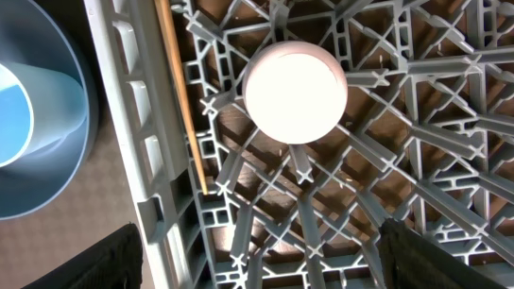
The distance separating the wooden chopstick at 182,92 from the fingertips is 18 centimetres.
